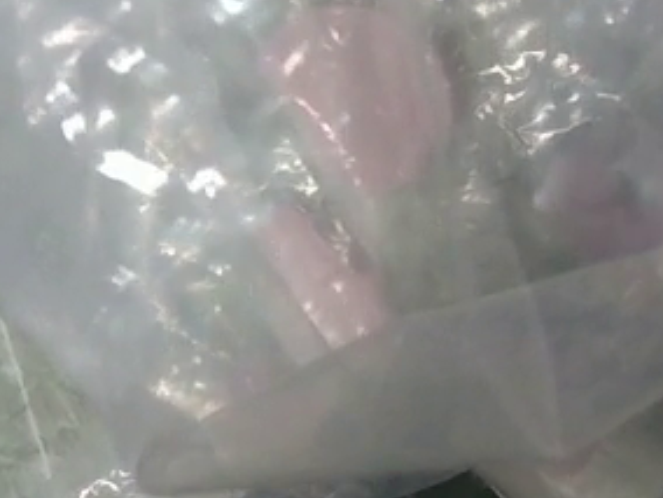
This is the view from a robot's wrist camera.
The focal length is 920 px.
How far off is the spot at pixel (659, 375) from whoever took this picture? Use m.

Close to 0.135 m.

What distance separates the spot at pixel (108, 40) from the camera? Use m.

That's 0.158 m.

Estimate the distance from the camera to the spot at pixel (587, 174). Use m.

0.126 m or so.

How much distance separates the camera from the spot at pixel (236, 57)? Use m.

Depth: 0.147 m.

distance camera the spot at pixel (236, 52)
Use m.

That's 0.147 m.

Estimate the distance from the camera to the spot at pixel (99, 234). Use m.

0.178 m.

